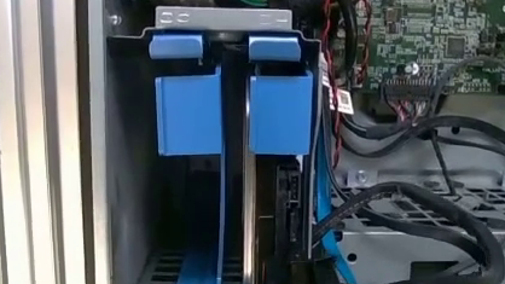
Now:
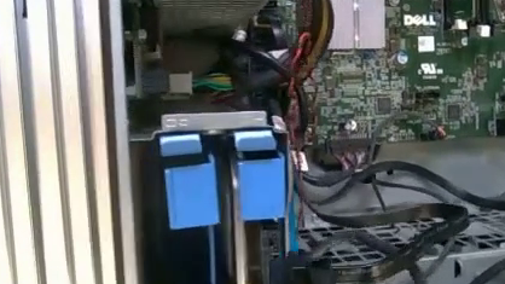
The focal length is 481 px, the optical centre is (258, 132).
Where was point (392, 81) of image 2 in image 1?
[468, 18]
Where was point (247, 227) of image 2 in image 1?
[258, 164]
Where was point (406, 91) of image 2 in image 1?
[485, 31]
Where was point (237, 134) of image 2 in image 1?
[252, 39]
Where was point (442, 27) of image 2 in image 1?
out of view
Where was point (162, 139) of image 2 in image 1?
[154, 38]
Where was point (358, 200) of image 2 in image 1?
[413, 158]
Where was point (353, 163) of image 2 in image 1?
[411, 115]
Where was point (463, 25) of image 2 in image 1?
out of view
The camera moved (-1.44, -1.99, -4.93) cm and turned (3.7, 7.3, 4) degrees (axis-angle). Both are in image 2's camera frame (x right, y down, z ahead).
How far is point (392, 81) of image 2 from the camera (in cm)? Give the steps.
Match in image 1: (468, 18)
Lens distortion: small
Without the rotation = (468, 18) rotated by (-3.7, -7.3, -4) degrees = (390, 43)
Disparity in y = 43 - 81 = -38 px
Pixels from centre = 43 - 132 = -89 px
Depth = (focal length × move down - pixels from centre × move ahead) / disparity = (481 × (-1.99) - (-89) × (-4.93)) / (-38) = (-957.19 - 438.77) / (-38) = -1395.96 / (-38) = 36.7 cm
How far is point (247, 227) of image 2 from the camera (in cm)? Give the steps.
Match in image 1: (258, 164)
Lens distortion: small
Without the rotation = (258, 164) rotated by (-3.7, -7.3, -4) degrees = (200, 198)
Disparity in x = 200 - 247 = -47 px
Pixels from centre = 200 - 258 = -58 px
Depth = (focal length × move right - pixels from centre × move ahead) / disparity = (481 × (-1.44) - (-58) × (-4.93)) / (-47) = (-692.64 - 285.94) / (-47) = -978.58 / (-47) = 20.8 cm
